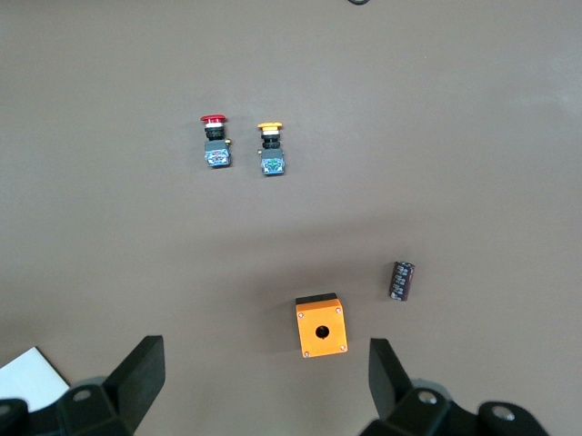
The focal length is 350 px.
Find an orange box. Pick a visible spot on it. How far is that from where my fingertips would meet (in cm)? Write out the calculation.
Where the fingertips would meet: at (270, 347), depth ≈ 16.4 cm
Orange box: at (320, 312), depth ≈ 55.2 cm
Forward = object depth - fingertip depth = 55.2 - 16.4 = 38.8 cm
Right of the fingertips ≈ 5.3 cm
Down from the fingertips ≈ 8.7 cm
Total distance = √(forward² + right² + down²) = √(38.8² + 5.3² + 8.7²) = 40.1 cm
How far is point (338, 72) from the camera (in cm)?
56.2
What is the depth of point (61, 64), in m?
0.547
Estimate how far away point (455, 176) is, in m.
0.592
